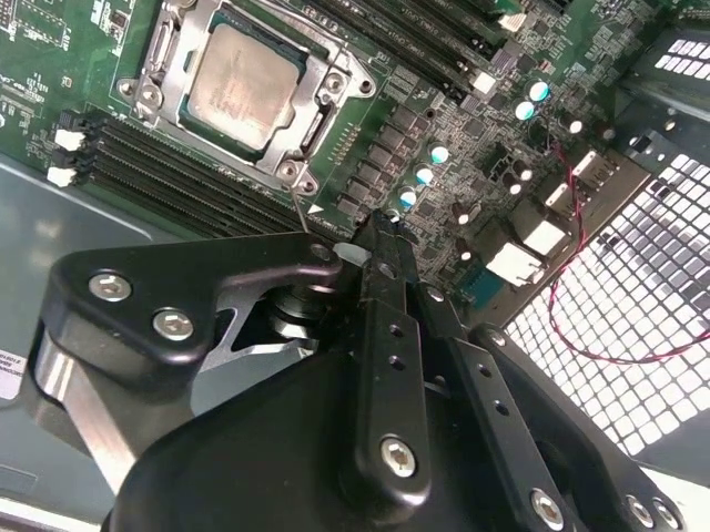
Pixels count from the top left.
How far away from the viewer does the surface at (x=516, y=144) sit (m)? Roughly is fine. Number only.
0.21
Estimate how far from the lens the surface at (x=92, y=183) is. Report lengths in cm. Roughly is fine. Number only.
22
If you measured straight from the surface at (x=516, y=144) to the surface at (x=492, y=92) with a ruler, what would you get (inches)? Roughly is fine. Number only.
1
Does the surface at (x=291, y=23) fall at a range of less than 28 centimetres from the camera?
yes
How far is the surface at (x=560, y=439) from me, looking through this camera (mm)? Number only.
91
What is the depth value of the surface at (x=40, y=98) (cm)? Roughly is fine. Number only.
20
